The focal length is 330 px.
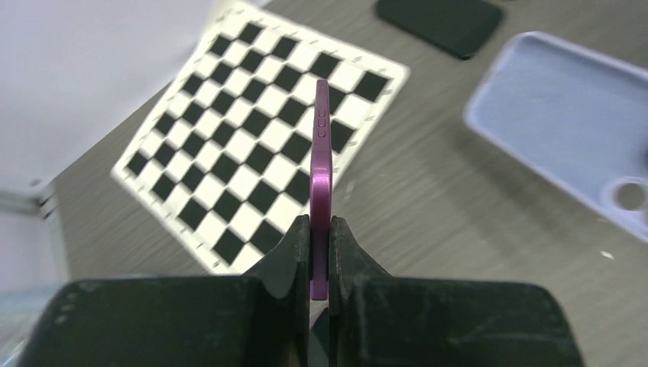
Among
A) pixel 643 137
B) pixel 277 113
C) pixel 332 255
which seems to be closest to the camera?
pixel 332 255

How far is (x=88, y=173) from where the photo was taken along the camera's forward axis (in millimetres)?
543

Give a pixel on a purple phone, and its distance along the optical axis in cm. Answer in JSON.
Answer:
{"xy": [322, 169], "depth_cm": 12.1}

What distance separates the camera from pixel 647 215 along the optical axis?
19.7 cm

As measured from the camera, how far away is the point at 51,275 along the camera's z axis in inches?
20.30

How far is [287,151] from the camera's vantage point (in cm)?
41.7

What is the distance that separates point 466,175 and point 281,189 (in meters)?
0.210

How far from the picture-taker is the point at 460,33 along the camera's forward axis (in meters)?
0.375

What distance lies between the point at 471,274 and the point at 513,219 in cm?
6.6

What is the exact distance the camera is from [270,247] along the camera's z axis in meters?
0.389

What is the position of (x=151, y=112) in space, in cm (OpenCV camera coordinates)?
(-27.8, -11.6, 52.8)

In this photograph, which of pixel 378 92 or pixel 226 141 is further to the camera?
pixel 226 141

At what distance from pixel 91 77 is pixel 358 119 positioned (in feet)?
1.342

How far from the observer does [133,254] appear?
460mm

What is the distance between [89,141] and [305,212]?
435 millimetres

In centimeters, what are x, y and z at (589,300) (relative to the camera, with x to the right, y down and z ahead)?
(22.4, 9.8, 27.5)

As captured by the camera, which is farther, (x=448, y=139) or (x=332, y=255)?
(x=448, y=139)

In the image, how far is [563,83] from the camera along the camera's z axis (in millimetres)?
216
